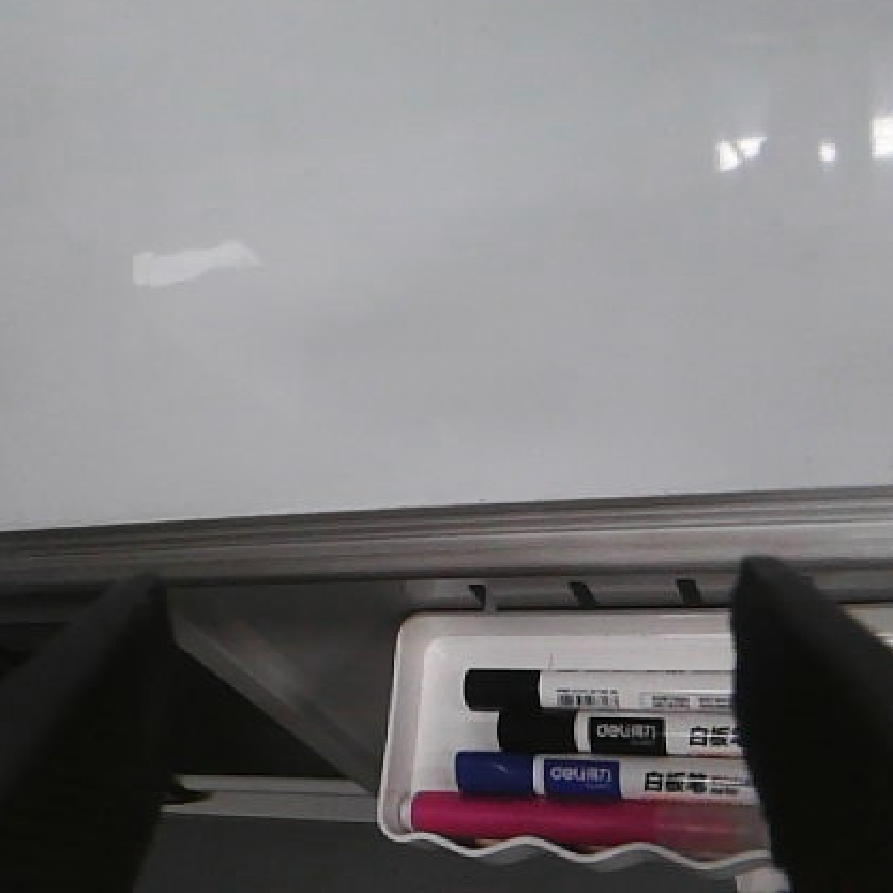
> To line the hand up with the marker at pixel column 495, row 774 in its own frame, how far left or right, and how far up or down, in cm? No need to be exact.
2 cm right, 21 cm down
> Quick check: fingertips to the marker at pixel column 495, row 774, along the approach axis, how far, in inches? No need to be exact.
8 in
